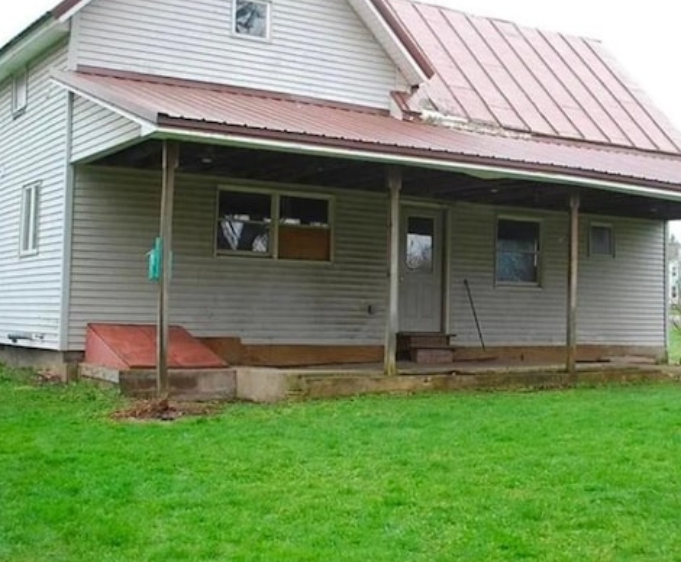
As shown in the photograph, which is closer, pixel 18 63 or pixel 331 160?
pixel 331 160

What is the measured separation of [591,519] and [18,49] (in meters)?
11.5

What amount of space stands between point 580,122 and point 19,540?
15007mm

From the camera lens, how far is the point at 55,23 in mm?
12468

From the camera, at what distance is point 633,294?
1817 centimetres

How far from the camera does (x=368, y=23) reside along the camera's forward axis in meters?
14.8

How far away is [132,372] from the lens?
35.7 ft

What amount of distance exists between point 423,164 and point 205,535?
7099mm

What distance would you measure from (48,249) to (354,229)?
462 centimetres

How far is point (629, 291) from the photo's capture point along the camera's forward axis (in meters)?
18.1

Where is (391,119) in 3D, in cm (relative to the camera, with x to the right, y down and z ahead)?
(79, -248, 1450)

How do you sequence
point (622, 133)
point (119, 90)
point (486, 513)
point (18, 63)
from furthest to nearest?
1. point (622, 133)
2. point (18, 63)
3. point (119, 90)
4. point (486, 513)

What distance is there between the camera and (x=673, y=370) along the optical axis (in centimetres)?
1473

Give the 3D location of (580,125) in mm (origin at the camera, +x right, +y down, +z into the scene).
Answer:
(4539, -2947, 17844)

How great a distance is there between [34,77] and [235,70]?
314 cm

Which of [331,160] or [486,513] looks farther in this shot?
[331,160]

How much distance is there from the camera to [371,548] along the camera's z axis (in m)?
4.83

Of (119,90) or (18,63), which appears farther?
(18,63)

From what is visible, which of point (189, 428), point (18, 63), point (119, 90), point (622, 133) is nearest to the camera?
point (189, 428)

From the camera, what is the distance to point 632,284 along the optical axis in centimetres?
1816

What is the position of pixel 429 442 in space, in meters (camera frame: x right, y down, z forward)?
(0.74, 1.33, 7.76)

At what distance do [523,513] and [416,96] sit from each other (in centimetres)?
1117

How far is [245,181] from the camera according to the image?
45.1ft
